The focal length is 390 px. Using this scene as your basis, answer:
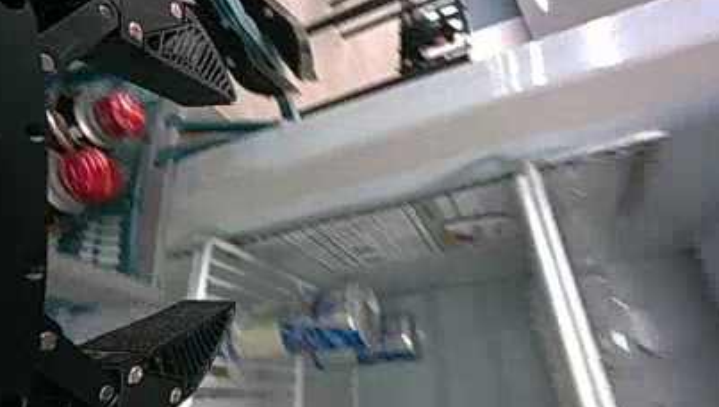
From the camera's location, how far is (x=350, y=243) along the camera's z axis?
42.2cm

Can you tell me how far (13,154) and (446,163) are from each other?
258 millimetres

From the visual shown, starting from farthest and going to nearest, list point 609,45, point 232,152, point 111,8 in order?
point 232,152 → point 609,45 → point 111,8

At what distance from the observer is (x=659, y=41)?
216 millimetres

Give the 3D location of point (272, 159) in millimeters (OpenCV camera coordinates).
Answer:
(-67, -34, 301)

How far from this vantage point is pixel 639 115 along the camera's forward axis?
255 millimetres

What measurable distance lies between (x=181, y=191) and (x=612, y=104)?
33.1cm

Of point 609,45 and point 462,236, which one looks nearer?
point 609,45

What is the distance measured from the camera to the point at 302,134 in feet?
0.966

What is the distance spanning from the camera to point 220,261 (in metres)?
0.367

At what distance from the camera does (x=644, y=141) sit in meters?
0.275

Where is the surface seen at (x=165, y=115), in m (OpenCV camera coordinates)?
(-0.161, -0.073, 0.324)

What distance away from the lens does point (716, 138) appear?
0.280m

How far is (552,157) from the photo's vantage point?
292mm

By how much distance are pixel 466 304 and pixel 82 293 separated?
0.478 meters

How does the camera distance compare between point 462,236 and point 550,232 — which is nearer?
point 550,232

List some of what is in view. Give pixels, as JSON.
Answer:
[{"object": "red caps", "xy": [91, 175]}]

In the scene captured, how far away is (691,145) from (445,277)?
12.68 inches
